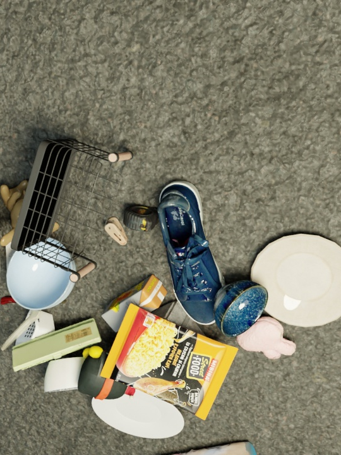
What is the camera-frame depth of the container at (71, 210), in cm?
106.1
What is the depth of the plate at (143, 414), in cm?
128.6
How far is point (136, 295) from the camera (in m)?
1.156
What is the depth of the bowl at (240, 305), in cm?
107.1
